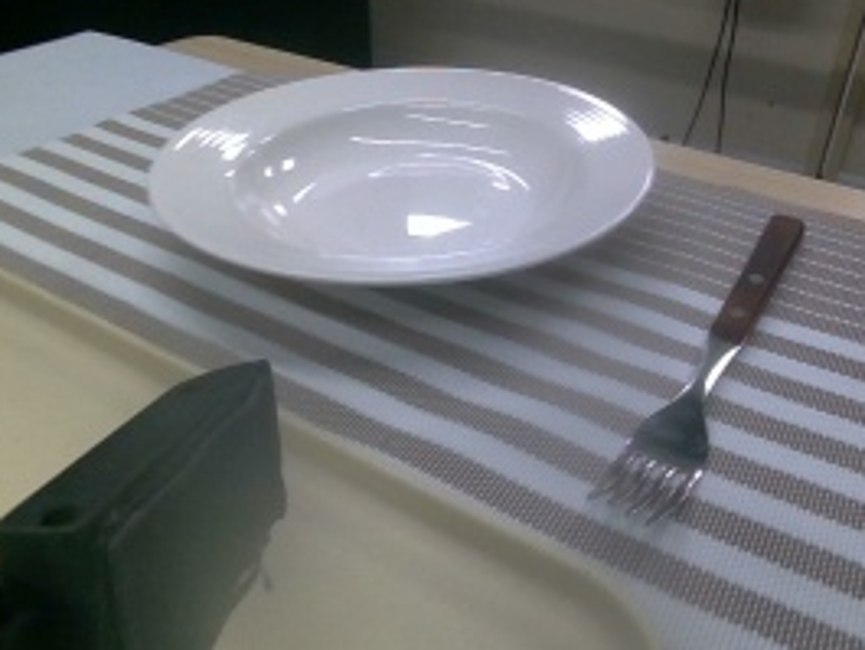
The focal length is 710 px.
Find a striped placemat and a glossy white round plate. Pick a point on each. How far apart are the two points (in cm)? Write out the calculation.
Striped placemat: at (827, 491), depth ~ 20.7 cm
Glossy white round plate: at (403, 174), depth ~ 34.8 cm
Offset across the image ~ 19.6 cm
Depth offset = 34.8 - 20.7 = 14.1 cm
Distance = sqrt(offset across the image**2 + depth offset**2) = sqrt(19.6**2 + 14.1**2) = 24.1 cm
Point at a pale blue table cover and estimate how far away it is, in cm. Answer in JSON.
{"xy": [11, 83], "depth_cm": 45.3}
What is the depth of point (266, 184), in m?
0.32
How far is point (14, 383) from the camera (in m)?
0.23
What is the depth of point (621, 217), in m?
0.26
